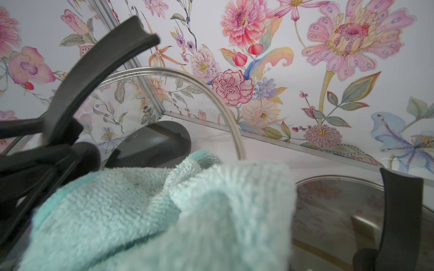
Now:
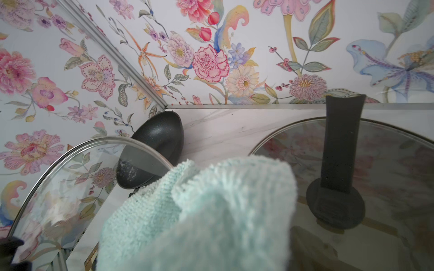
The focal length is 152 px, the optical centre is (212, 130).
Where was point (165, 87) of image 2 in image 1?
[170, 93]
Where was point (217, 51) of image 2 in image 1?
[245, 78]
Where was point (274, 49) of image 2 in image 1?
[305, 95]
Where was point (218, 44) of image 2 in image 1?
[249, 72]
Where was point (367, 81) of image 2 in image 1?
[378, 146]
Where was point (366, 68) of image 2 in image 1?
[381, 135]
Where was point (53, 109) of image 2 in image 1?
[32, 88]
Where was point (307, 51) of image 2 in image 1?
[335, 107]
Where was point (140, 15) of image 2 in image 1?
[172, 18]
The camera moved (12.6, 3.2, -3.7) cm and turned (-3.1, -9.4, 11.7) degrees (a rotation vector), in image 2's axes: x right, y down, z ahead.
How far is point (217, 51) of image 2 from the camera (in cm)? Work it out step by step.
Match in image 1: (245, 78)
Lens distortion: small, but non-square pixels can throw off triangulation
Depth ≈ 46.8 cm
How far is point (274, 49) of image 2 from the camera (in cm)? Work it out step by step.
Match in image 1: (305, 95)
Lens distortion: small, but non-square pixels can throw off triangulation
Depth ≈ 39.0 cm
